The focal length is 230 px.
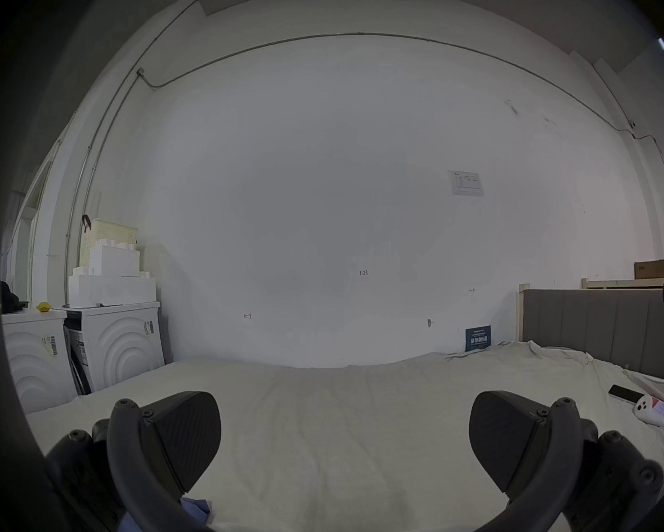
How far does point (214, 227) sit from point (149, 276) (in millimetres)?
549

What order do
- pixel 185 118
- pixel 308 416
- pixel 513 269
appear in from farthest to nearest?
pixel 185 118
pixel 513 269
pixel 308 416

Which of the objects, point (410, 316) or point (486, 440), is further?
point (410, 316)

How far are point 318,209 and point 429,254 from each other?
0.646 meters

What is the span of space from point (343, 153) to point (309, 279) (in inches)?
29.80

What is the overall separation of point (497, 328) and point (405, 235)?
0.789 meters

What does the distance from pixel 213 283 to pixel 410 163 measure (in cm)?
134.9

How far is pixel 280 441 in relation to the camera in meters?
0.441

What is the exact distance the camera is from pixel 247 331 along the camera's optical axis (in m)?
1.168

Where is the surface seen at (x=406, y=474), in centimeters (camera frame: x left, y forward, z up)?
(-14.3, 30.0, -41.3)

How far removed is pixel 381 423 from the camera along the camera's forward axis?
0.508 m

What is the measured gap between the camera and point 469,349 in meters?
1.059

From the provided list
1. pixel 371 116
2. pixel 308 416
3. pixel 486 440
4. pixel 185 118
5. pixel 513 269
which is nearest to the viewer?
pixel 486 440

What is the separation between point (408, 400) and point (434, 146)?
1381mm

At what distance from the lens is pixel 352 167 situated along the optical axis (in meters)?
1.210

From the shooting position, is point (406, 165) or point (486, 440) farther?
point (406, 165)

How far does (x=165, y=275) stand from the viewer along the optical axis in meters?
1.247

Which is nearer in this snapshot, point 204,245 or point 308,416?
point 308,416

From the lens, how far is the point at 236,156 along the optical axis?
1.276 metres

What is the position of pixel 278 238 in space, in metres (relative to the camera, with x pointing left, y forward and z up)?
(0.294, 1.204, 0.149)

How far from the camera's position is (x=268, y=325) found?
1161mm

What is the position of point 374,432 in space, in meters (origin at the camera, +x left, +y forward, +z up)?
(-0.105, 0.466, -0.427)

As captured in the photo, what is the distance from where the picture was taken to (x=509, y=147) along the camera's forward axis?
1.154 meters
